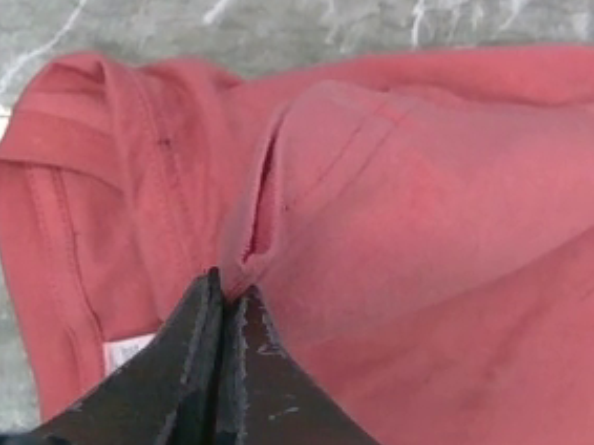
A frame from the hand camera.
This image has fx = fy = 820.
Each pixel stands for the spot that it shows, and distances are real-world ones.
Straight-line distance, pixel [532, 17] to pixel [475, 303]: 11.9cm.
Pixel [213, 45] lies at roughly 31.2cm from the camera.
Pixel [532, 17] appears at a camera distance of 33.9cm.
From the viewpoint of this photo, pixel [168, 219] is 28.0cm away.
From the camera's viewpoint, the farther of pixel [475, 303] and pixel [145, 263] is pixel [475, 303].
Seen from the camera, of pixel [55, 116] and pixel [464, 326] the further one is pixel [464, 326].
The straight-line distance between pixel [145, 263] and pixel [464, 326] is 13.0cm.
distance from pixel [55, 116] to pixel [213, 45] is roughly 6.9cm
